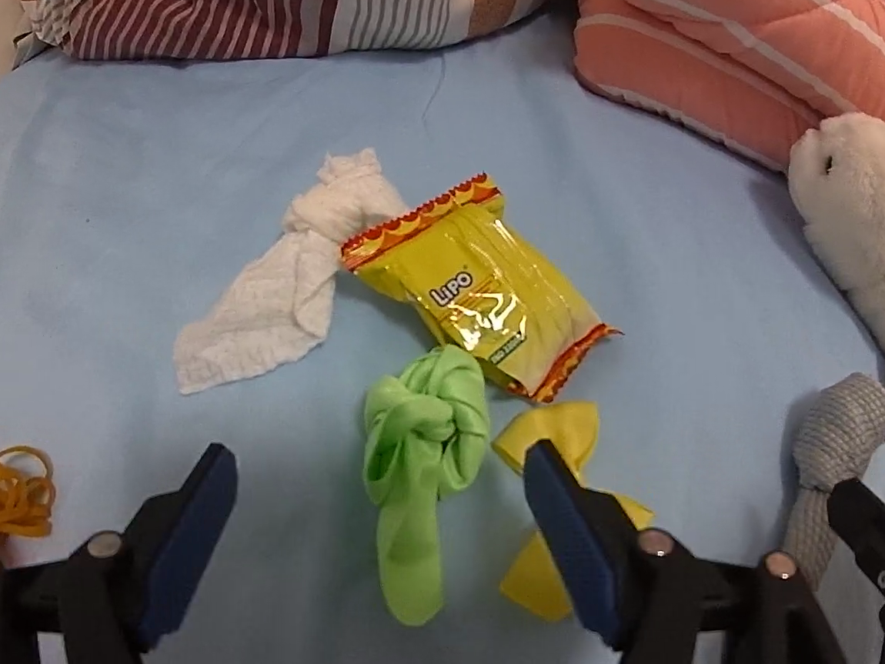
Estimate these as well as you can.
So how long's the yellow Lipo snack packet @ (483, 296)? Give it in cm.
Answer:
around 8.0cm
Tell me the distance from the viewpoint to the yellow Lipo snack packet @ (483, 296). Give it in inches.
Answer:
around 5.9in
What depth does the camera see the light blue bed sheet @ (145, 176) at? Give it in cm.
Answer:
around 22.3cm
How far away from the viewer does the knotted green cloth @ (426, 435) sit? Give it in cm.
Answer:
around 12.3cm
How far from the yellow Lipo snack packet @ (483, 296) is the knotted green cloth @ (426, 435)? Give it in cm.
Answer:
around 5.1cm
